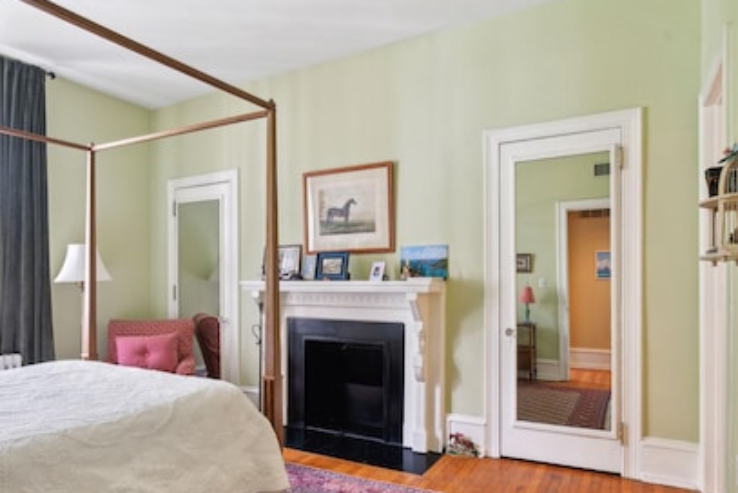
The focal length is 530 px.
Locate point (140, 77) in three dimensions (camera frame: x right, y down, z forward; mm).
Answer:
(-1902, -1394, 4342)

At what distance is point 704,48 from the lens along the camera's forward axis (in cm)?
316

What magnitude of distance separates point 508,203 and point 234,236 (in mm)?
2287

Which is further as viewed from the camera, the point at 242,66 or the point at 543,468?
the point at 242,66

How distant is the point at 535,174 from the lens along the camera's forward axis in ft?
11.8

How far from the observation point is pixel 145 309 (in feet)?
16.2

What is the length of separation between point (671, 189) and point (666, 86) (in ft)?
1.91

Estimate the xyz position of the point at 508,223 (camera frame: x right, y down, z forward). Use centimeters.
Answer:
(88, -13, 363)

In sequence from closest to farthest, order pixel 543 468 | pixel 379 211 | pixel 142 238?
pixel 543 468
pixel 379 211
pixel 142 238

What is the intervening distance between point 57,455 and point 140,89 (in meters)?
3.84

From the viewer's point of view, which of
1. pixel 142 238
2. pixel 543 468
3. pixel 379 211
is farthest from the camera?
pixel 142 238

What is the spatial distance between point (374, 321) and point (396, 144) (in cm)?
130

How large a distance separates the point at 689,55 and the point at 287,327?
120 inches

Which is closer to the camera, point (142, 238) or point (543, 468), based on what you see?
point (543, 468)

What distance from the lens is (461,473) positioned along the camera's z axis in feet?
10.5

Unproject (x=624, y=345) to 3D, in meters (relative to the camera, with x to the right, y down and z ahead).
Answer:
(1.47, 0.59, 3.29)

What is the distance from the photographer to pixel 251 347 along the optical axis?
4.49 metres

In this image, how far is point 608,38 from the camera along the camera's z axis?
11.4 ft

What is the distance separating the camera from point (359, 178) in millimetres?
4074

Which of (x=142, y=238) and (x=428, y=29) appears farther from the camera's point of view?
(x=142, y=238)

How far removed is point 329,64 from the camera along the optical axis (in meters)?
4.28

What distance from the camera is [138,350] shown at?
4.00 metres

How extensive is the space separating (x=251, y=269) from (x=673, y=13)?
10.8 feet
